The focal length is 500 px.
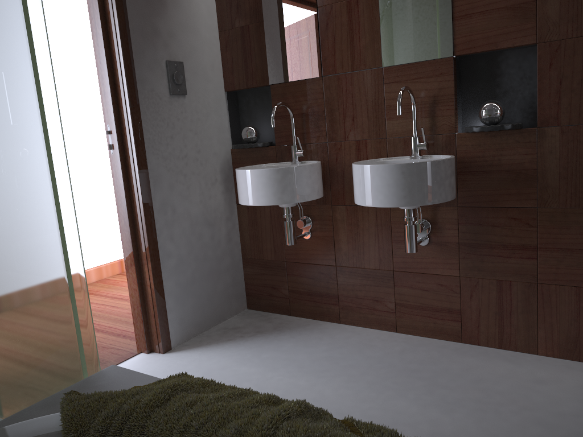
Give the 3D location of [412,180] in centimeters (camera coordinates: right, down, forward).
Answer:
(46, -14, 190)

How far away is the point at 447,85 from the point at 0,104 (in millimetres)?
1689

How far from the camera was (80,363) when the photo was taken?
1276mm

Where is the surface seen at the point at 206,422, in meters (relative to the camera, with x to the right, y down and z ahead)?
(-0.15, 0.37, 0.92)

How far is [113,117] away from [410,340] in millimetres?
1731

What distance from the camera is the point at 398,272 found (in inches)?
95.5

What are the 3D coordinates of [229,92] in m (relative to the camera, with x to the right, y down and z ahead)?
(-0.35, -0.71, 2.84)

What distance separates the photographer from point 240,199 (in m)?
2.39

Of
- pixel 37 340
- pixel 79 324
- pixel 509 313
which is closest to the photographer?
pixel 37 340

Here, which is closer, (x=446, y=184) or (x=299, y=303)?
(x=446, y=184)

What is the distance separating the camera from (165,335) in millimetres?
2491

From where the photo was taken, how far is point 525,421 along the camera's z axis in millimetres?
1687

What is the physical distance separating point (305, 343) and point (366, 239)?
0.59 metres

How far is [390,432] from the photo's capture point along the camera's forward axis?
35.1 inches

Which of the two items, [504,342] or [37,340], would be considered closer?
[37,340]

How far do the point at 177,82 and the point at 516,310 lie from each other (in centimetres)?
188

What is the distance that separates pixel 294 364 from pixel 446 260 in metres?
0.83

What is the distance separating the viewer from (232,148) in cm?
287

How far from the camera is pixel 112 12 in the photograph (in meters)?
2.22

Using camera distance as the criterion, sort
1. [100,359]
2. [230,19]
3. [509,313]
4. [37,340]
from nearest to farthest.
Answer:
[37,340] → [509,313] → [100,359] → [230,19]

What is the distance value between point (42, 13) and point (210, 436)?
1.01m

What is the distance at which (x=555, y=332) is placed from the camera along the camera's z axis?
2082 mm

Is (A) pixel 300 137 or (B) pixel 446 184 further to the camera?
(A) pixel 300 137
